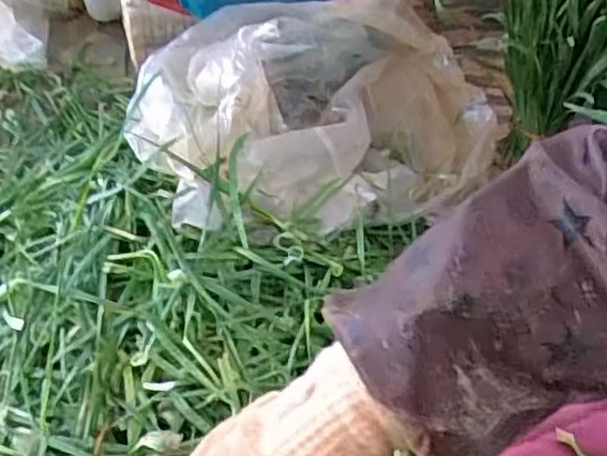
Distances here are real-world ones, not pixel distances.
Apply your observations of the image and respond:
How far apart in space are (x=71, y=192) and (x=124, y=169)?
10.8 centimetres

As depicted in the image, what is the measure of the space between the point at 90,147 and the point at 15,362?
1.316 feet

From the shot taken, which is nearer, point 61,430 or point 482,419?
point 482,419

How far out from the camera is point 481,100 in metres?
1.038

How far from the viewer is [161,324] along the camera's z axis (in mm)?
694

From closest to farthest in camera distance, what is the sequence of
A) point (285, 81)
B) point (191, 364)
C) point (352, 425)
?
point (352, 425)
point (191, 364)
point (285, 81)

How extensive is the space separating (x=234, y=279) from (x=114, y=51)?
661mm

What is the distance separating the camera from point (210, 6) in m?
1.009

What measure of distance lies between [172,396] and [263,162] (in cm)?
30.2

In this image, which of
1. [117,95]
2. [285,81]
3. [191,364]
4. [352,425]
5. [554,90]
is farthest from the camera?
[117,95]

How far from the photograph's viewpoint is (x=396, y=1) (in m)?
0.997

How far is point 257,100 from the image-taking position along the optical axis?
0.897 metres

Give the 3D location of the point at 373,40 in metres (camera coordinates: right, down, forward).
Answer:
(0.103, -0.277, 0.994)

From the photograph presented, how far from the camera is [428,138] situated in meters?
1.014

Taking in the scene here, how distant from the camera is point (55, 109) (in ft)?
3.663

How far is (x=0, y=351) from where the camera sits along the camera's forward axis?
2.585ft

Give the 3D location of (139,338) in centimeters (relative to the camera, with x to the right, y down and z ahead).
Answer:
(-16.7, 11.3, 70.3)

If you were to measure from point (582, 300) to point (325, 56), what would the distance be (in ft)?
2.478

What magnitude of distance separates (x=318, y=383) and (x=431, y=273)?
0.068 m

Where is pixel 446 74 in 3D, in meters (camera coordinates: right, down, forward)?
(0.219, -0.234, 1.025)

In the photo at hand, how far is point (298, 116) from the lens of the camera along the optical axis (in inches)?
40.69

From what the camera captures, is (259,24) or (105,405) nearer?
(105,405)

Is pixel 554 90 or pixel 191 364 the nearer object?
pixel 191 364
